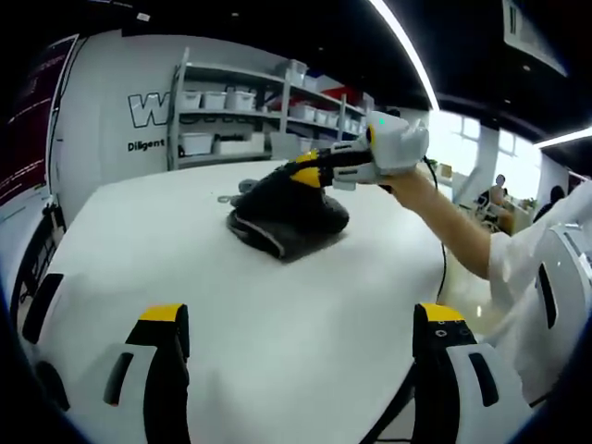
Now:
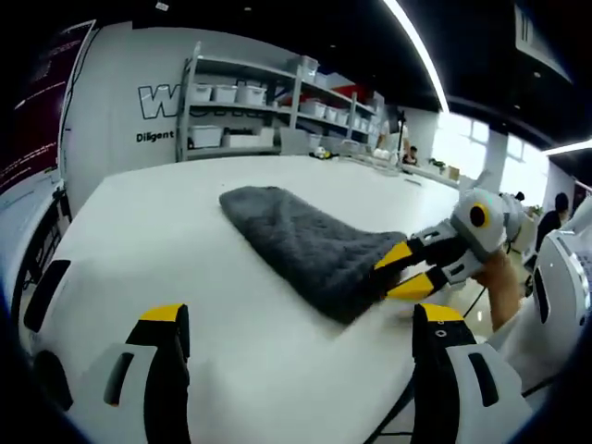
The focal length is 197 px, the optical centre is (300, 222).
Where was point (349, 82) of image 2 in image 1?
[338, 84]
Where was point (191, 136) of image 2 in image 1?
[182, 144]
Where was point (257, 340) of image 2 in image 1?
[253, 346]
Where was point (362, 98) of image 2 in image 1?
[351, 100]
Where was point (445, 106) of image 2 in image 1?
[435, 105]
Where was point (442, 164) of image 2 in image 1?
[434, 162]
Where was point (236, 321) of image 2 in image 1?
[231, 327]
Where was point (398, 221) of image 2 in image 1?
[390, 221]
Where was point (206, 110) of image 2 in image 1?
[196, 117]
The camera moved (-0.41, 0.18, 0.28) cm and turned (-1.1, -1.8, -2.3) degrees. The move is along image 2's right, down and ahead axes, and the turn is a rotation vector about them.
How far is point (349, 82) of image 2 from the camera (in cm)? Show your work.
Same point in image 1: (338, 84)
Lens distortion: too large to triangulate
Estimated depth: about 395.8 cm
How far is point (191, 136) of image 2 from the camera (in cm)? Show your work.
Same point in image 1: (182, 144)
Lens distortion: too large to triangulate
Estimated depth: about 195.4 cm
